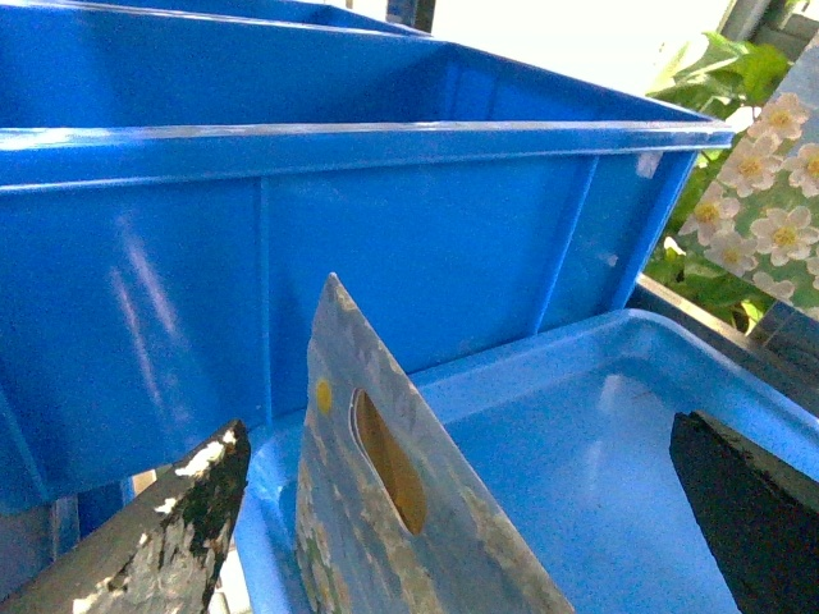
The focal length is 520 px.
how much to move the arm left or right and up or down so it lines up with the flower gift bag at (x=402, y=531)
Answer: Left by 1.3 centimetres / down by 4.1 centimetres.
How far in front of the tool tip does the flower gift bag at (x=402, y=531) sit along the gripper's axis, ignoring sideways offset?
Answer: 0.9 centimetres.
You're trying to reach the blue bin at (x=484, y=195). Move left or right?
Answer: Right.
